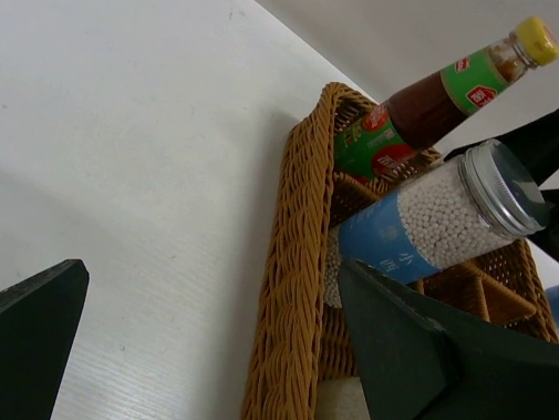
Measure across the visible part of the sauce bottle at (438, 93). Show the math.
True span ≈ 4.3 cm
Edge pixels: (428, 76), (458, 125)
Apparent span = sqrt((458 - 428)^2 + (125 - 76)^2) = 57 px
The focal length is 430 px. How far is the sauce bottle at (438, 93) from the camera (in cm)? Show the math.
Distance = focal length * true span / apparent span = 430 * 4.3 / 57 = 32.4 cm
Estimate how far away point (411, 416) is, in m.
0.093
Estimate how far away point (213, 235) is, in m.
0.309
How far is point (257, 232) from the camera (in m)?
0.335
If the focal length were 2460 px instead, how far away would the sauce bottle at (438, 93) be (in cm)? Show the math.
Distance = focal length * true span / apparent span = 2460 * 4.3 / 57 = 185.6 cm
